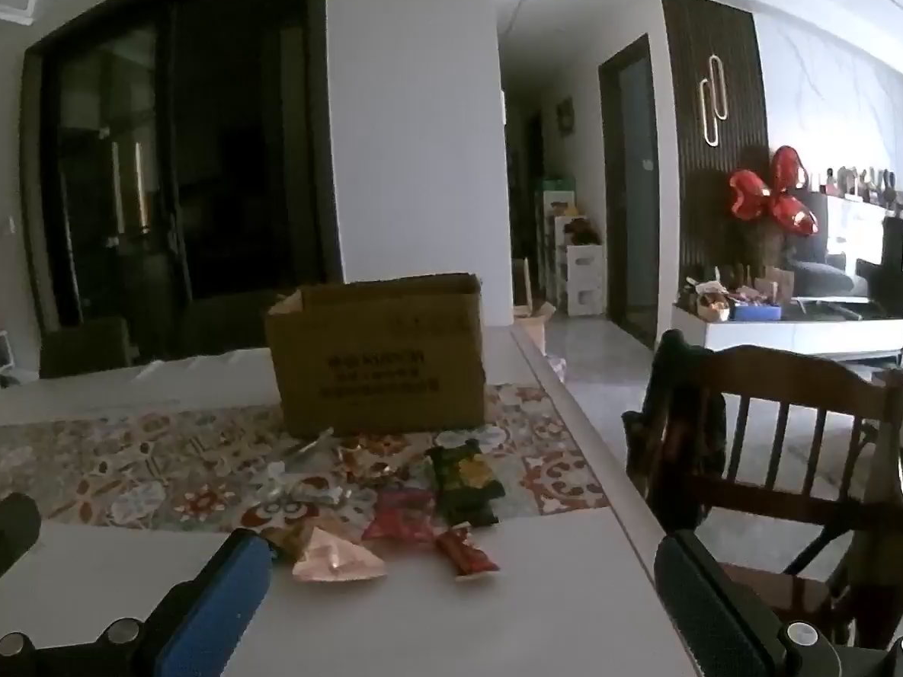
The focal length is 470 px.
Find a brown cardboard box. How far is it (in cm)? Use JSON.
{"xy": [381, 357], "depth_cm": 48.5}
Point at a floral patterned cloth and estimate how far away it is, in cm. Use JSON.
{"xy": [190, 471], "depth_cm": 46.5}
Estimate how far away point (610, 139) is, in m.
3.122
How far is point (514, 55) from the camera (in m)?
3.232
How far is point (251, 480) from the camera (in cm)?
44.1
